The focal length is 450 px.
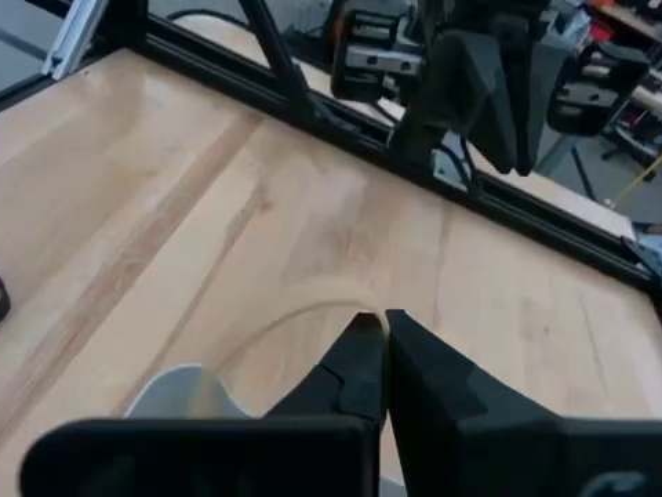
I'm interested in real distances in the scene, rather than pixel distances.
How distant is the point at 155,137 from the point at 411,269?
0.902 ft

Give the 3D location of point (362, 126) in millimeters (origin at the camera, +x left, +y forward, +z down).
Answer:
(-38, 550, -150)

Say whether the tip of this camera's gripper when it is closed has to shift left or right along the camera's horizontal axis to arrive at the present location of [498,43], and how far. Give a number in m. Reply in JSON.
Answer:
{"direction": "right", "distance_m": 0.082}

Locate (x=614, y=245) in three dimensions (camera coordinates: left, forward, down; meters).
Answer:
(-0.372, 0.580, -0.005)

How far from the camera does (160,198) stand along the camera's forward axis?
377mm

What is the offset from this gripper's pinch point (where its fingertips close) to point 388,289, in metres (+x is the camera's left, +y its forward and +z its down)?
(-0.040, 0.294, 0.018)

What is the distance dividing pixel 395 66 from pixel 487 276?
272 mm

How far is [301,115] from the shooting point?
0.515 meters

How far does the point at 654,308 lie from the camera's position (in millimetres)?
544

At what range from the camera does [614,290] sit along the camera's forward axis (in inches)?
21.16

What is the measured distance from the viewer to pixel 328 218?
1.434 feet

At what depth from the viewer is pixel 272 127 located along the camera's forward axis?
0.505m

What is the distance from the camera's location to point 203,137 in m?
0.451

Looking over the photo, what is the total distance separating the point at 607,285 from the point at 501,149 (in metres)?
0.419

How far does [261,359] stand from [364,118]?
1.154ft

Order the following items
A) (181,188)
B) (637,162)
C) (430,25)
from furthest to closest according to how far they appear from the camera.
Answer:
1. (637,162)
2. (181,188)
3. (430,25)

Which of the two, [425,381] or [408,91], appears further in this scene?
[408,91]

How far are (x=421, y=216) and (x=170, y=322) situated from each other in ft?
0.967

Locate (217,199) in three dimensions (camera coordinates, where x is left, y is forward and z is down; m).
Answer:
(0.102, 0.400, -0.044)

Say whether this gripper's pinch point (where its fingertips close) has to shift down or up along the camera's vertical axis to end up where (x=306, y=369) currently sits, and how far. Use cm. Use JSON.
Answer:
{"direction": "down", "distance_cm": 6.7}

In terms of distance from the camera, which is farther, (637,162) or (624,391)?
(637,162)

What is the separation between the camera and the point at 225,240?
1.220 feet

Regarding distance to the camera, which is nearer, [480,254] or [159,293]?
[159,293]

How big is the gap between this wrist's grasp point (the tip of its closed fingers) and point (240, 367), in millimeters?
215

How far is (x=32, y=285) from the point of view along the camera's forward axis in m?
0.289

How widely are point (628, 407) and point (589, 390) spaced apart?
42 mm

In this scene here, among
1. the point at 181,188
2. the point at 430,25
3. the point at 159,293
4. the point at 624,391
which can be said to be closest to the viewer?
the point at 430,25
